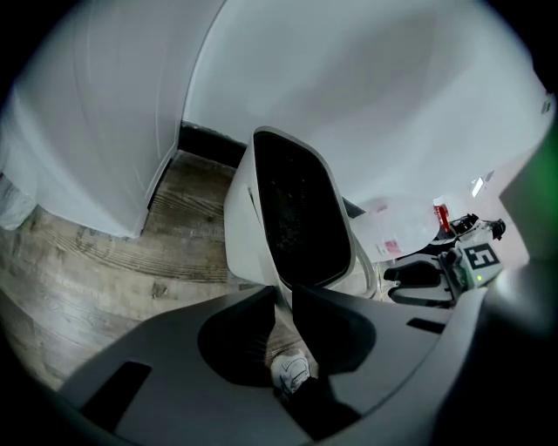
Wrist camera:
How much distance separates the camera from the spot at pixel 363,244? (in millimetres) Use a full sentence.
The camera sees the spot at pixel 363,244 at a depth of 609 mm.

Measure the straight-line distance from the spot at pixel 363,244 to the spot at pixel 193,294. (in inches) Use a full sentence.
From the spot at pixel 363,244 to the spot at pixel 193,294 it is 28.3 in.

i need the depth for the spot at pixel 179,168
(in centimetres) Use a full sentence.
From where the picture was taken, the spot at pixel 179,168 is about 29.8 cm away.

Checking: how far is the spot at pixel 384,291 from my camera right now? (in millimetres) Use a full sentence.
Relative to the camera, the spot at pixel 384,291 sits at a depth of 838 mm.

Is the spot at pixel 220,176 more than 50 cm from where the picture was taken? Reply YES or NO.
NO

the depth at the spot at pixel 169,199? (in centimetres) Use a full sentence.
The camera sees the spot at pixel 169,199 at a depth of 26.7 cm.

